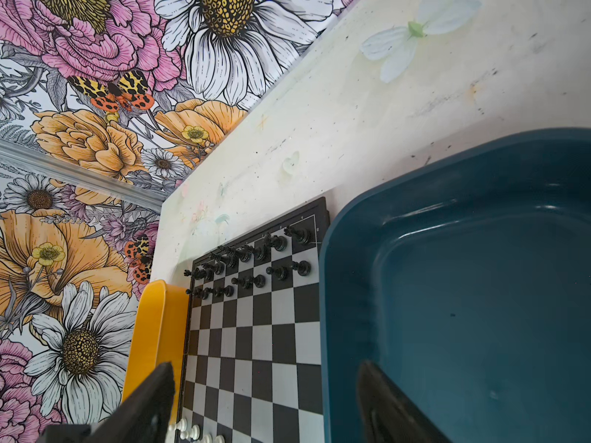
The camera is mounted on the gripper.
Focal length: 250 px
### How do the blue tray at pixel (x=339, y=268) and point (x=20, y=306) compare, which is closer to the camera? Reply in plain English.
Comparing the blue tray at pixel (x=339, y=268) and point (x=20, y=306), the smaller distance from the camera belongs to the blue tray at pixel (x=339, y=268).

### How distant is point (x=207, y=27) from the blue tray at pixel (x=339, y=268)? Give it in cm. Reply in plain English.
The distance from the blue tray at pixel (x=339, y=268) to point (x=207, y=27) is 42.6 centimetres.

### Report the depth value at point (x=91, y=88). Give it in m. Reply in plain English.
The estimated depth of point (x=91, y=88) from the camera is 0.467 metres.

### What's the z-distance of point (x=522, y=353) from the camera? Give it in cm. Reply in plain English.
Along the camera's viewing axis, point (x=522, y=353) is 16.5 centimetres out.

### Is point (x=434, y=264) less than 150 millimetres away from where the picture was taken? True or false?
False.

